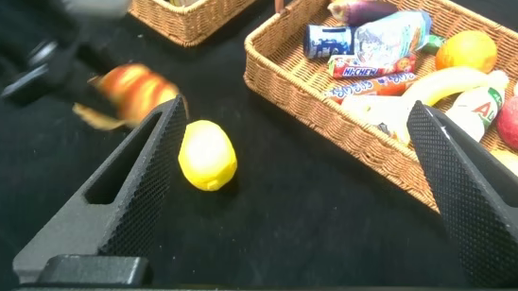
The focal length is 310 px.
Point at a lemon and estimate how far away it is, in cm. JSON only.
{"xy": [207, 155], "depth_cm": 32.1}
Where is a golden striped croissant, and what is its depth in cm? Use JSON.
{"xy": [134, 87], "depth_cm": 29.8}
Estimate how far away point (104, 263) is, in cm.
6.3
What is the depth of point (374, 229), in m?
0.348
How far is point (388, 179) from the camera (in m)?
0.384
